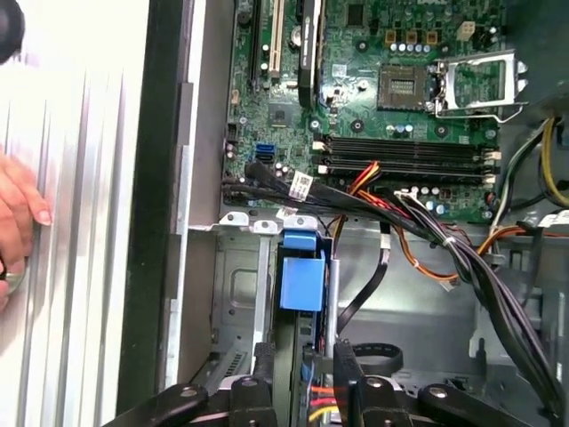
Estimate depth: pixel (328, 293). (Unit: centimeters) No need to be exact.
19 cm
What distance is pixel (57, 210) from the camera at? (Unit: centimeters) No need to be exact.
35 cm
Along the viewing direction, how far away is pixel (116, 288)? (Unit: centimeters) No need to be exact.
35 cm
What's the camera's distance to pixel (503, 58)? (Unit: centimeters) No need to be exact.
29 cm
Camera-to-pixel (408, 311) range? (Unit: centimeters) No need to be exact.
33 cm
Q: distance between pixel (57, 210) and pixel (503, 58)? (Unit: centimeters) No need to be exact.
44 cm
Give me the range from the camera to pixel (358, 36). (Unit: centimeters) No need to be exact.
32 cm
